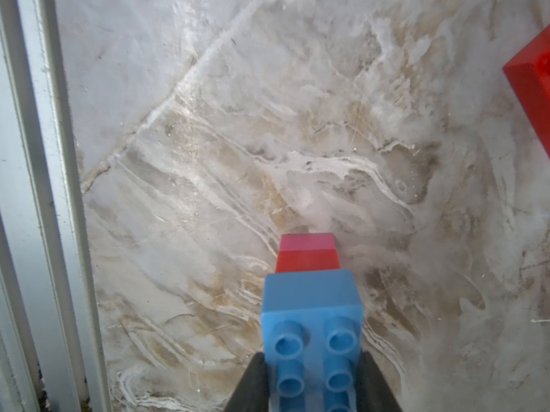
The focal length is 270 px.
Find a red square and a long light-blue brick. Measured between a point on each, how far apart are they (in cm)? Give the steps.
Red square: pixel (307, 262), depth: about 13.2 cm
Long light-blue brick: pixel (312, 308), depth: about 8.3 cm
Difference across the image: about 0.6 cm
Depth difference = 13.2 - 8.3 = 4.9 cm
Total distance = sqrt(difference across the image^2 + depth difference^2) = sqrt(0.6^2 + 4.9^2) = 4.9 cm
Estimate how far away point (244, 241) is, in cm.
16.1
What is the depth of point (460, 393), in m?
0.215
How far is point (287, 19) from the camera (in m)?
0.123
